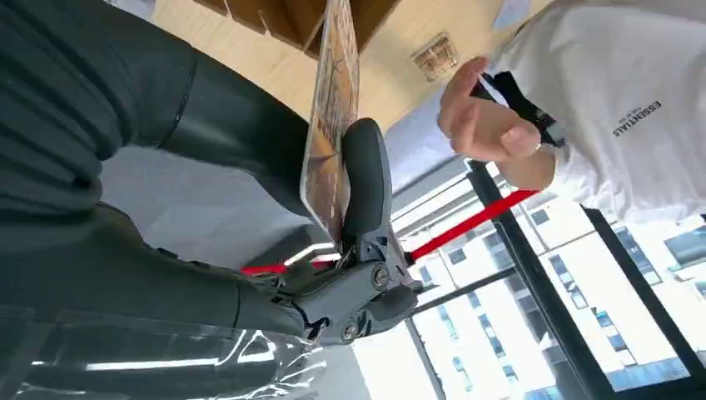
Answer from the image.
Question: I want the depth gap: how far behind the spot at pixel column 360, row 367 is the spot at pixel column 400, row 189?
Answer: 0.56 m

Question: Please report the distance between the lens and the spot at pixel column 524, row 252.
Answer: 2.99 m

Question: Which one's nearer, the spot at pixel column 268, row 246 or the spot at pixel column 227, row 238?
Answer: The spot at pixel column 227, row 238

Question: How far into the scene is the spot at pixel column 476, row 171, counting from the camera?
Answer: 3.37 m

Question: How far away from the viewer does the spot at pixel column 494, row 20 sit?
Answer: 0.52 m

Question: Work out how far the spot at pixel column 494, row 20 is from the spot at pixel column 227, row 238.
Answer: 2.62 m

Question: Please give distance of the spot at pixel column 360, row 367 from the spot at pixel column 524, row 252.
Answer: 1.64 m

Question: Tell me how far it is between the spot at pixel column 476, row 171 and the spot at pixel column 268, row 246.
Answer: 2.06 m

